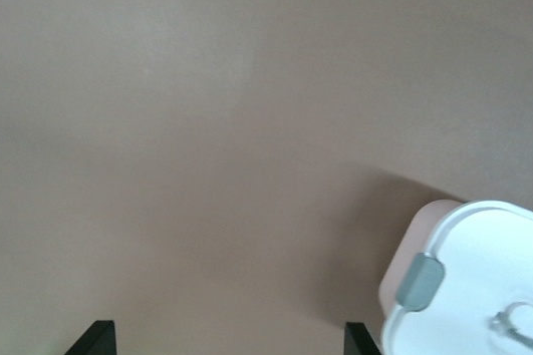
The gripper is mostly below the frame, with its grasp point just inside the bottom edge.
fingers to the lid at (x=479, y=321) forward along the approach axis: 10.7 in.
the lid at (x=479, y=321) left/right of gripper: Right.
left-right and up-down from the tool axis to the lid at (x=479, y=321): Right by 10.6 in, down by 4.2 in.
